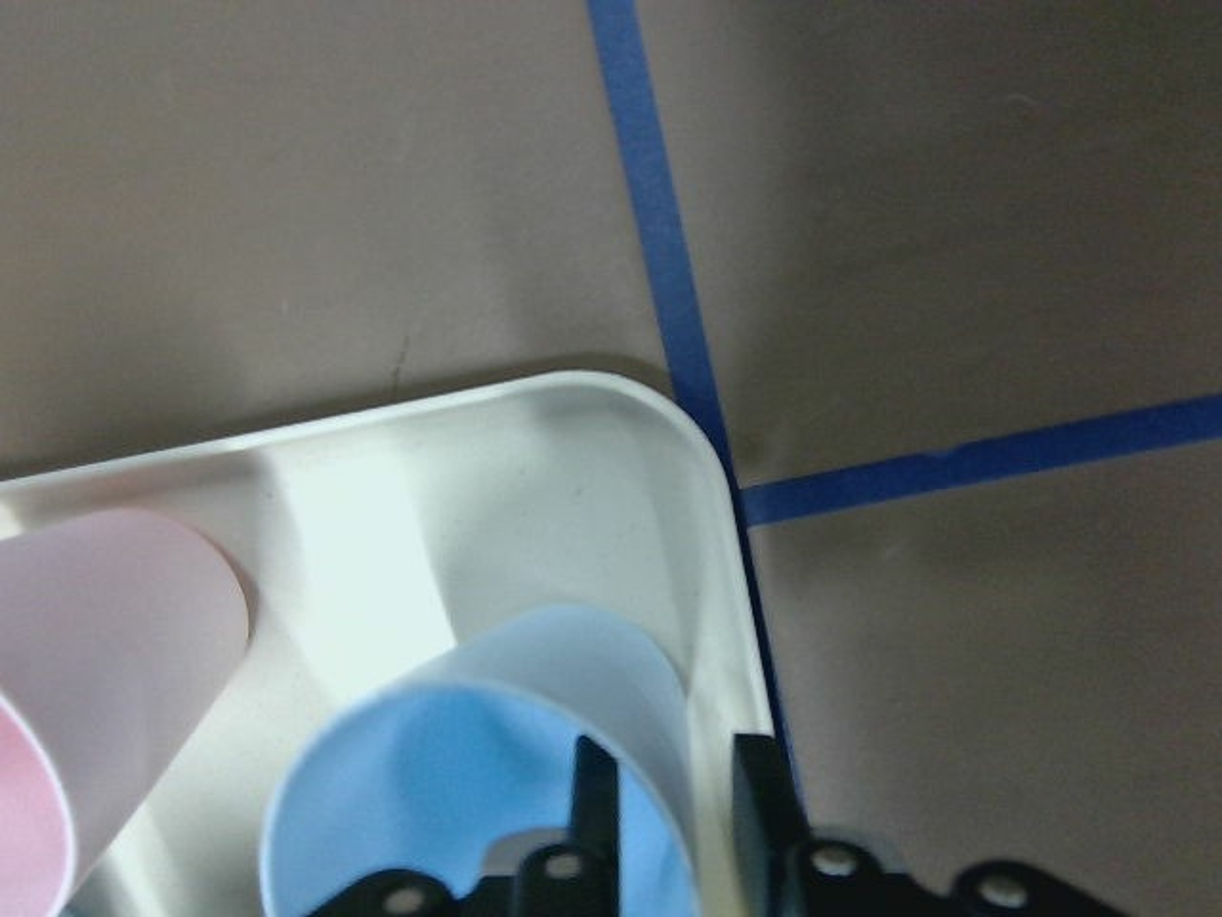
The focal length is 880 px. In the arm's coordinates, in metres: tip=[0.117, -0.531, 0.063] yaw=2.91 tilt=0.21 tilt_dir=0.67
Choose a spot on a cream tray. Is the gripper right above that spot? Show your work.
Cream tray: at (650, 440)
Spot straight below the gripper: (684, 779)
Offset right in the image ≈ -0.012 m
Offset up in the image ≈ 0.047 m
Image right, in the arm's axes = (cos(yaw), sin(yaw)) = (cos(2.91), sin(2.91)) = (-0.973, 0.230)
Image up, in the arm's axes = (-sin(yaw), cos(yaw)) = (-0.230, -0.973)
Move = offset right × image right + offset up × image up = -0.012 × (-0.973, 0.230) + 0.047 × (-0.230, -0.973) = (0.001, -0.048) m
Goal = tip + move = (0.117, -0.531) + (0.001, -0.048) = (0.118, -0.579) m
Distance to move = √(0.001² + (-0.048)²) = 0.048 m
Lined up (within 0.02 m)? 0.048 ≥ 0.02, so no
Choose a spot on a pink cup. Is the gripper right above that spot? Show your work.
Pink cup: at (96, 667)
Spot straight below the gripper: (684, 779)
Offset right in the image ≈ -0.116 m
Offset up in the image ≈ 0.014 m
Image right, in the arm's axes = (cos(yaw), sin(yaw)) = (cos(2.91), sin(2.91)) = (-0.973, 0.230)
Image up, in the arm's axes = (-sin(yaw), cos(yaw)) = (-0.230, -0.973)
Move = offset right × image right + offset up × image up = -0.116 × (-0.973, 0.230) + 0.014 × (-0.230, -0.973) = (0.110, -0.040) m
Goal = tip + move = (0.117, -0.531) + (0.110, -0.040) = (0.227, -0.571) m
Distance to move = √(0.110² + (-0.040)²) = 0.117 m
Lined up (within 0.02 m)? 0.117 ≥ 0.02, so no
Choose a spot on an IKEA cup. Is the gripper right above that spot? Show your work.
IKEA cup: at (457, 765)
Spot straight below the gripper: (684, 779)
Offset right in the image ≈ -0.053 m
Offset up in the image ≈ -0.021 m
Image right, in the arm's axes = (cos(yaw), sin(yaw)) = (cos(2.91), sin(2.91)) = (-0.973, 0.230)
Image up, in the arm's axes = (-sin(yaw), cos(yaw)) = (-0.230, -0.973)
Move = offset right × image right + offset up × image up = -0.053 × (-0.973, 0.230) + (-0.021) × (-0.230, -0.973) = (0.056, 0.008) m
Goal = tip + move = (0.117, -0.531) + (0.056, 0.008) = (0.173, -0.523) m
Distance to move = √(0.056² + 0.008²) = 0.057 m
Lined up (within 0.02 m)? 0.057 ≥ 0.02, so no
